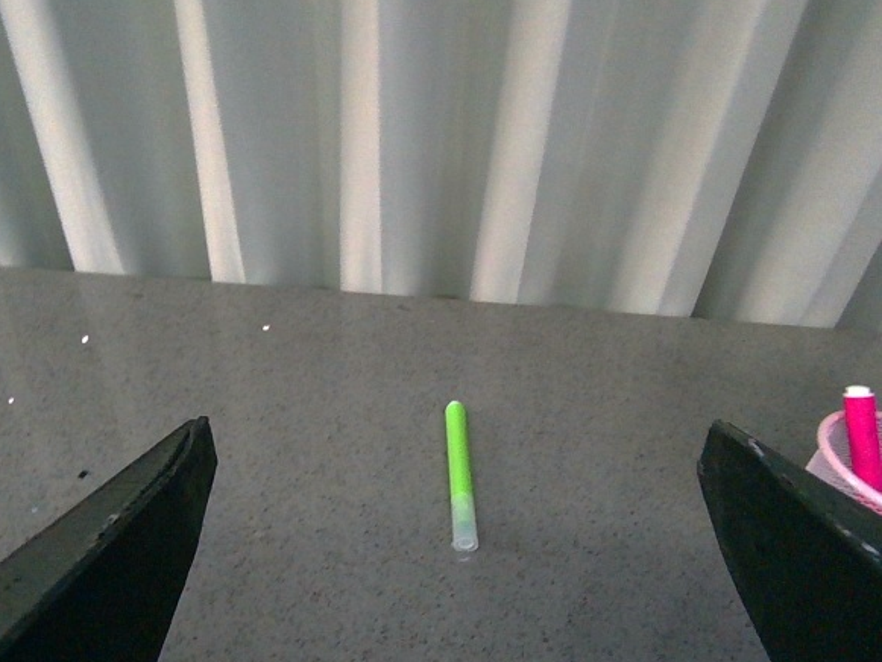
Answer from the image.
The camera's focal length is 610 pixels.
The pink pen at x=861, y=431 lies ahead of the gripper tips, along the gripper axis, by 21 cm.
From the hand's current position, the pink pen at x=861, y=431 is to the right.
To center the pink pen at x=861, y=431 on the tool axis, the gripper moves 28 cm right and 18 cm down.
